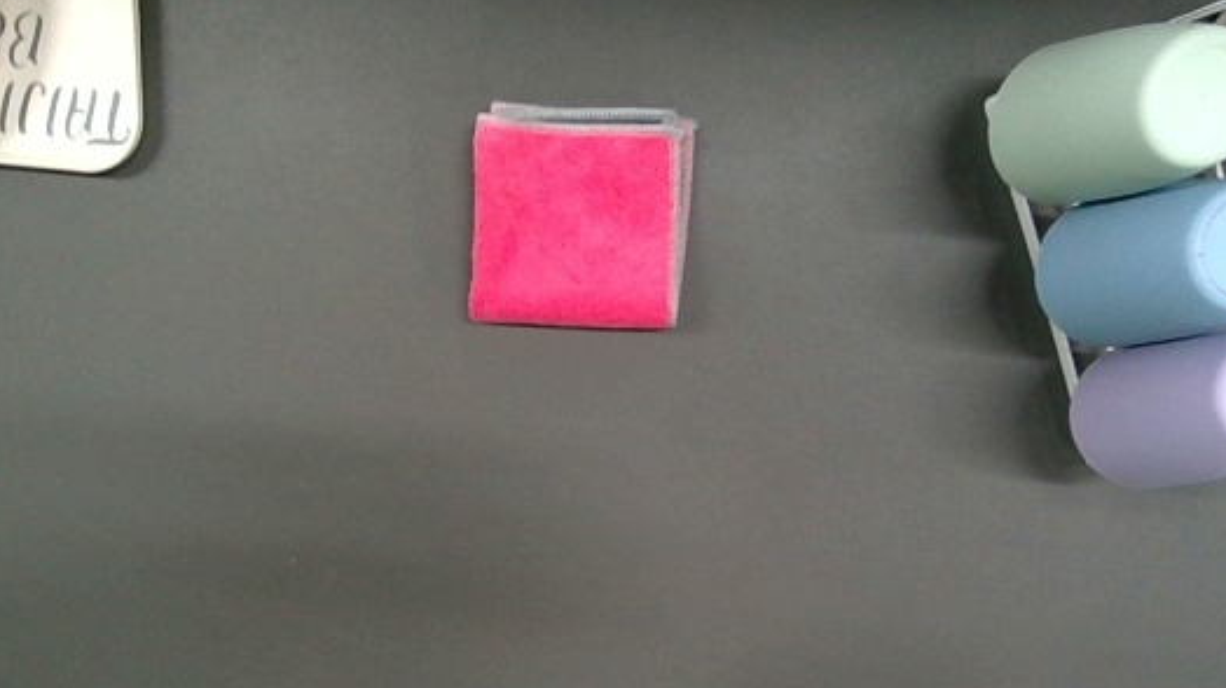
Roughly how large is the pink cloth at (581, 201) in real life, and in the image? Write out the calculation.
Actual span ≈ 12.1 cm
Edge pixels: (577, 328), (585, 109)
Span in the image = √((585 - 577)² + (328 - 109)²) = 219 px
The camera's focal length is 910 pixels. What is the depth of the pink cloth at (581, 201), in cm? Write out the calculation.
Distance = focal length · actual span / span in the image = 910 · 12.1 / 219 = 50.3 cm
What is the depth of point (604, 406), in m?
0.55
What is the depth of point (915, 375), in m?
0.54
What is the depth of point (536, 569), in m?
0.58
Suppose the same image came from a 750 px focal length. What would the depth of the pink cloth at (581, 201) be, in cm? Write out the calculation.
Distance = focal length · actual span / span in the image = 750 · 12.1 / 219 = 41.4 cm
